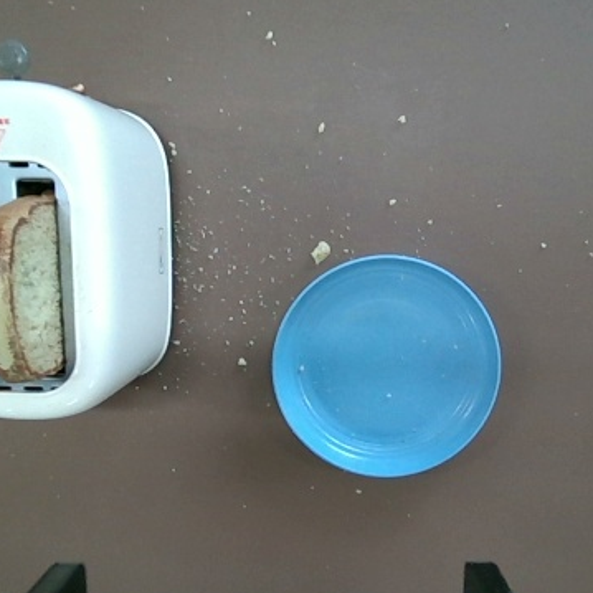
### To centre the slice @ <20, 289> in view, should the wrist camera pan right or left?
left

### Annotating this image, I draw a line starting at the gripper and ending at the white toaster @ <2, 141>. Does it head left or right?
left

### To bring the slice @ <20, 289> and the gripper together by moving only the gripper, which way should it go in the camera view: right or left?
left

### Which direction, right or left, would the white toaster @ <2, 141> travel in this view if relocated to the gripper's other side?
right

